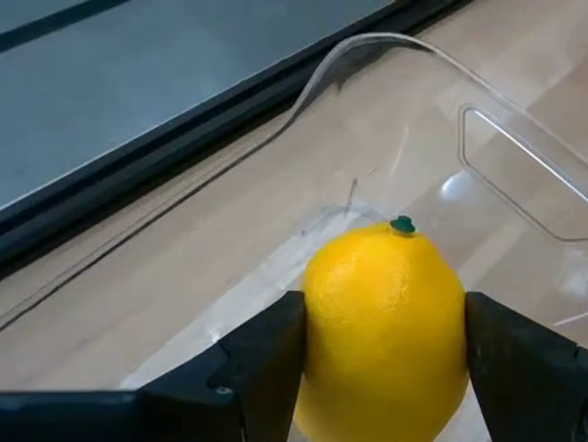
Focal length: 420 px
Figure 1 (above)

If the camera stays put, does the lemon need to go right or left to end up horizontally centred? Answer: Left
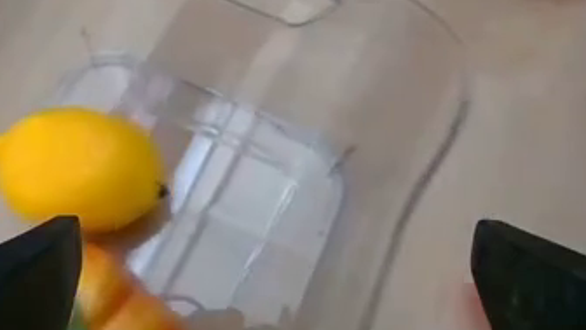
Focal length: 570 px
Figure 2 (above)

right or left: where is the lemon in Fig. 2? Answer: Left
